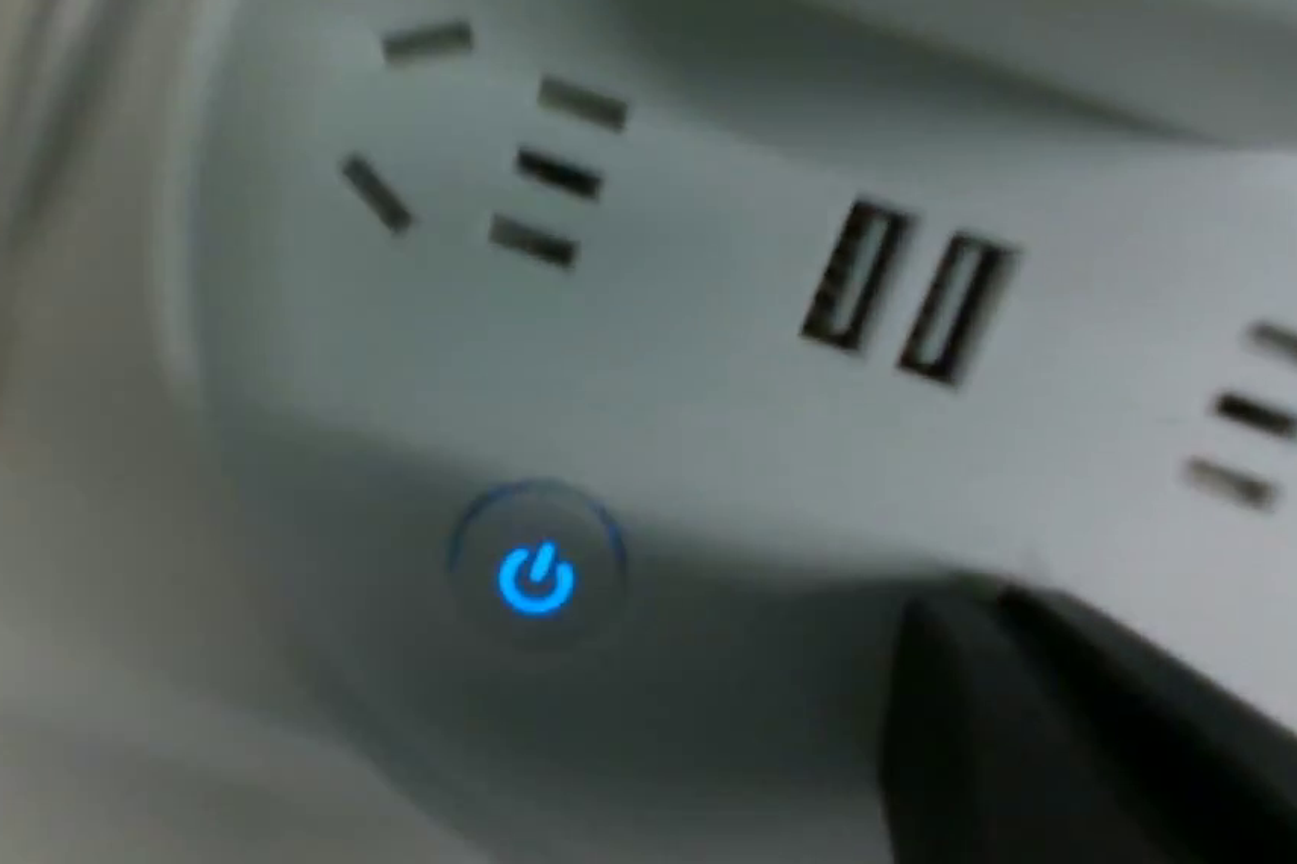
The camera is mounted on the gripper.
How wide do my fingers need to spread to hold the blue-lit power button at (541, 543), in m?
0.016 meters.

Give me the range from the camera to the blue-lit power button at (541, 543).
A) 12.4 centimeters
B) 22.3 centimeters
A

